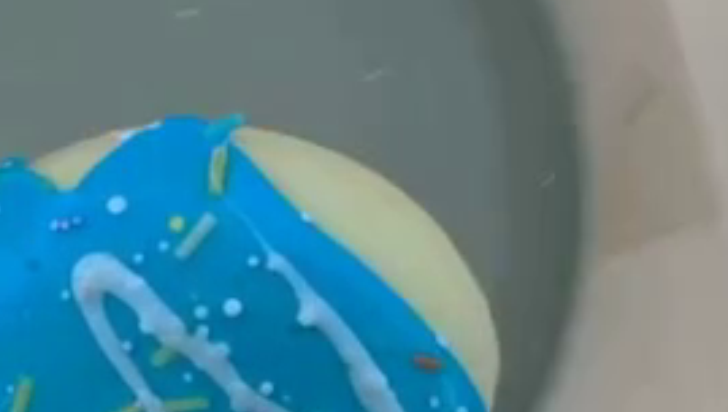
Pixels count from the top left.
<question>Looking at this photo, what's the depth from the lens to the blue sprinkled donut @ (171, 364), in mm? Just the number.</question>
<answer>79</answer>
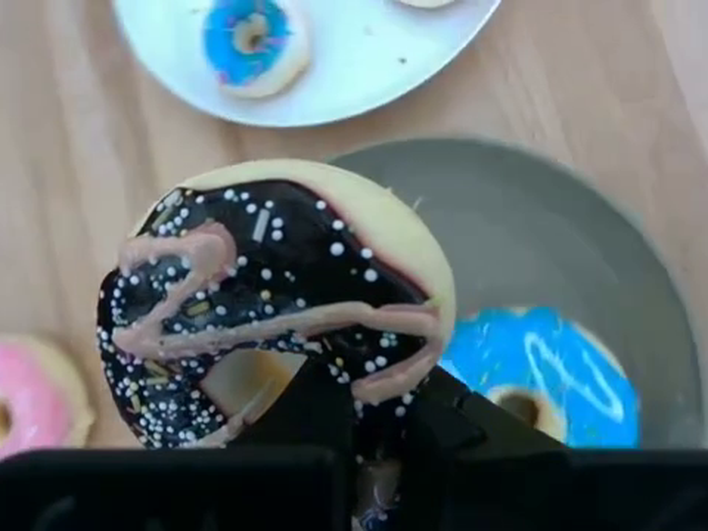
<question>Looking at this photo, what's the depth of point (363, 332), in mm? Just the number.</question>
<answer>74</answer>
